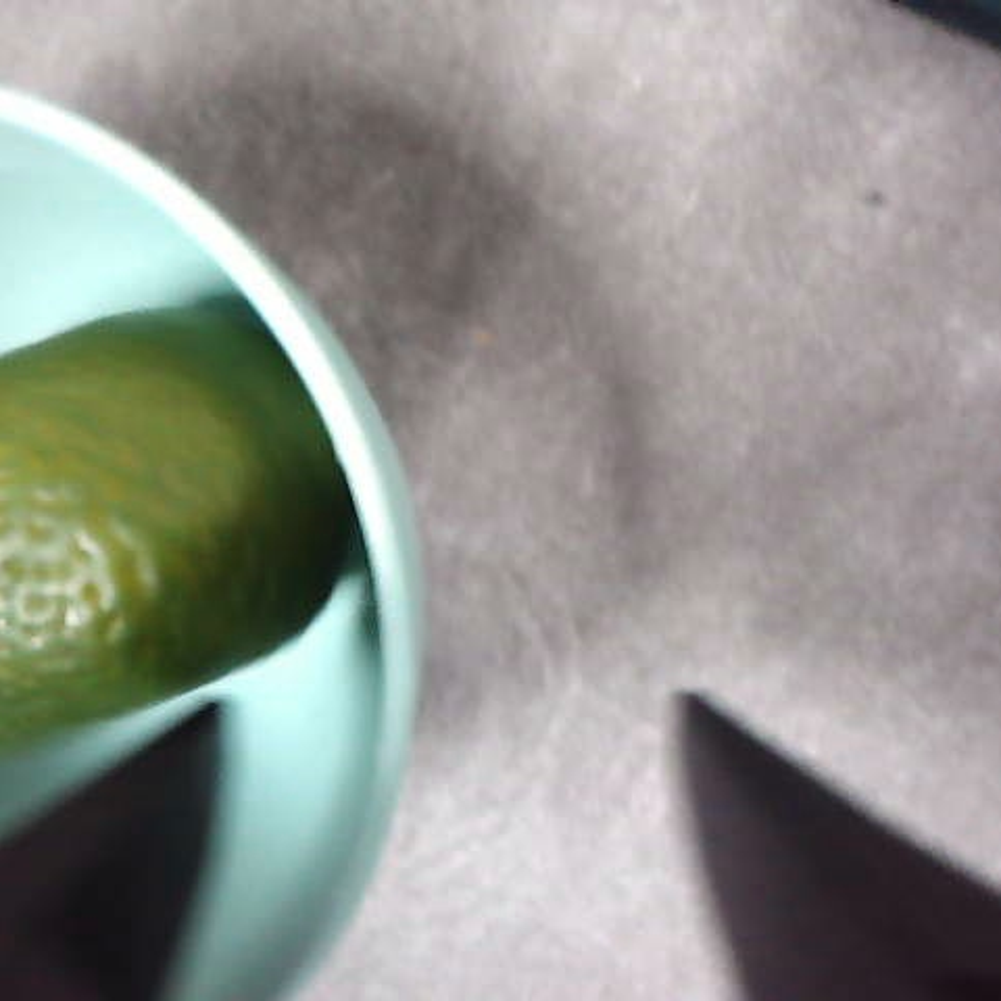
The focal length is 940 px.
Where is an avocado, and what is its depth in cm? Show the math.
Position in the image: (57, 564)
Edge pixels: (4, 354), (135, 708)
Size in the image = √((135 − 4)² + (708 − 354)²) = 377 px
Actual size ≈ 4.3 cm
Distance = focal length × actual size ÷ size in the image = 940 × 4.3 ÷ 377 = 10.7 cm
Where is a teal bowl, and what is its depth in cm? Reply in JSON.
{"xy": [391, 605], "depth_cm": 9.2}
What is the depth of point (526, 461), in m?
0.145
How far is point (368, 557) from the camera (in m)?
0.141
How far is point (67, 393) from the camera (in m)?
0.105
